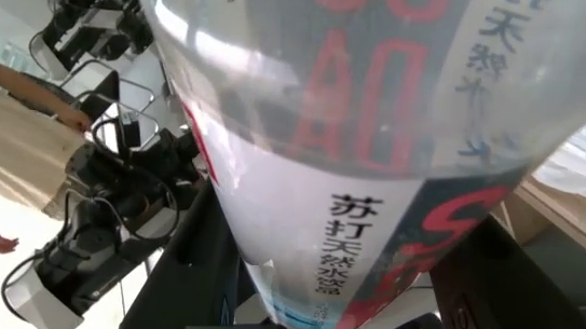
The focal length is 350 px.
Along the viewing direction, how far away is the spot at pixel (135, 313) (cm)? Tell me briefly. Around 7.1 cm.
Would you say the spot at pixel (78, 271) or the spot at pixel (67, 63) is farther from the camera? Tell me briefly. The more distant is the spot at pixel (67, 63).
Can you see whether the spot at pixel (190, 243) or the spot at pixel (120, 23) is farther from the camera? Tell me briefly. The spot at pixel (120, 23), it's more distant.
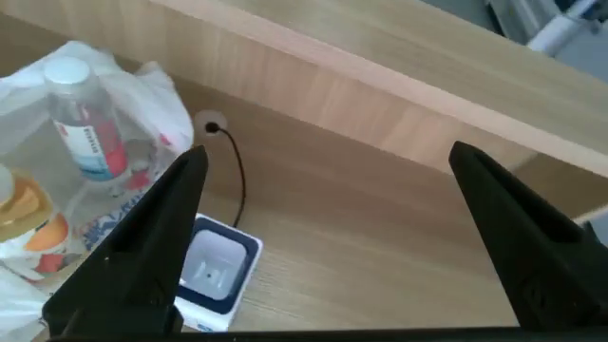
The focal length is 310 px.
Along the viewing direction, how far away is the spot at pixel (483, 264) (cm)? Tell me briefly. Around 56.1 cm.
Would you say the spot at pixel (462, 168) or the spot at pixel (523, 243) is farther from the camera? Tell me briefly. The more distant is the spot at pixel (462, 168).
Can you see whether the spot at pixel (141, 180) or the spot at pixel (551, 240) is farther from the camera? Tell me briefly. The spot at pixel (141, 180), it's more distant.
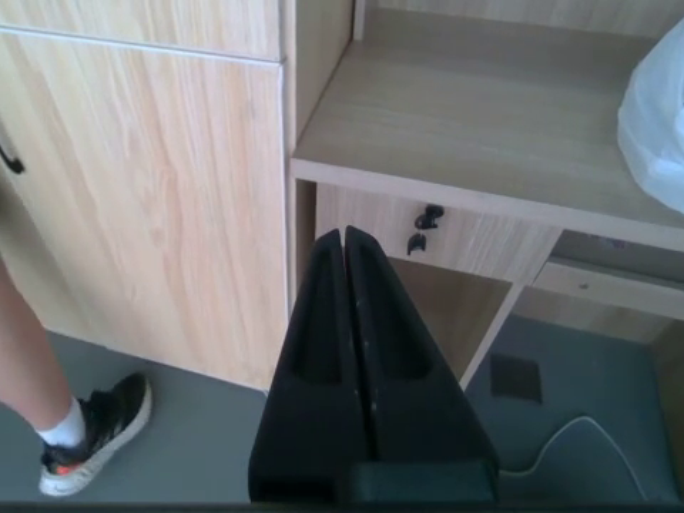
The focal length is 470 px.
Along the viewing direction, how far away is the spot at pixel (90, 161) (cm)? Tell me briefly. Around 55.8 cm.
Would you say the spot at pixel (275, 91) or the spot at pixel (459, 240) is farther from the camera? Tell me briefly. The more distant is the spot at pixel (459, 240).
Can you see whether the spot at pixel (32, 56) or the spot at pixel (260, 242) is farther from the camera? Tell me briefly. The spot at pixel (260, 242), it's more distant.
